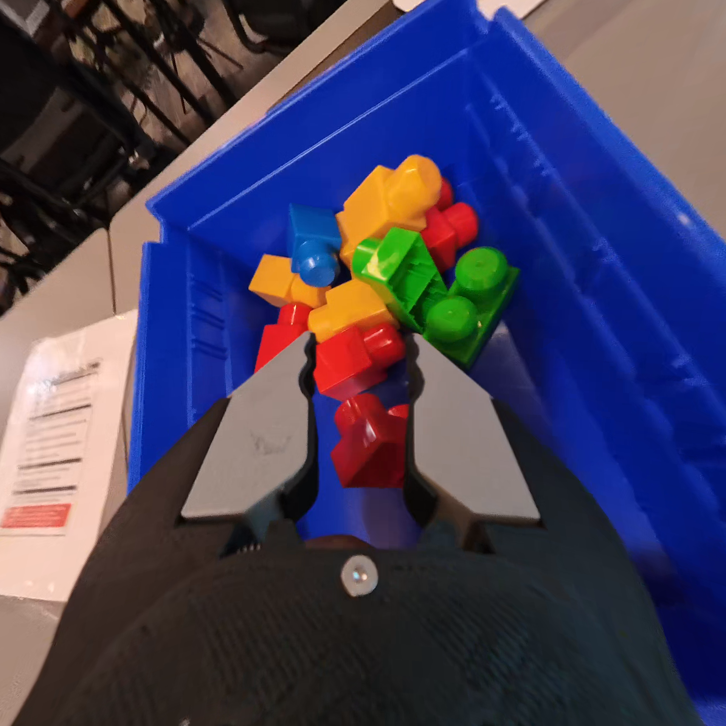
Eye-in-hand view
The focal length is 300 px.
1. Estimate the distance from the camera to pixel (555, 148). Report lengths in millimeters. Number only.
117
2. Please tell me the depth of pixel (608, 106) as seen from the camera. Report lengths in millimeters. Number only.
202
3. I want to know how far pixel (29, 129) is from pixel (23, 455). Report lengths in millimeters. Number only.
1717
4. Can you tell me which is farther away, pixel (23, 455) or pixel (565, 196)?
pixel (23, 455)
5. distance pixel (222, 159) and pixel (555, 148)
Report lengths in millimeters. Number only.
176
6. Estimate how far from the lens pixel (222, 159) is. Report lengths in millimeters. Number only.
183
7. How long would a straight line from pixel (608, 106) to pixel (565, 196) be (millimeters)? Number only.
156
8. Guess how far pixel (29, 129) is from the lens. Report lengths in millimeters. Number only.
1261
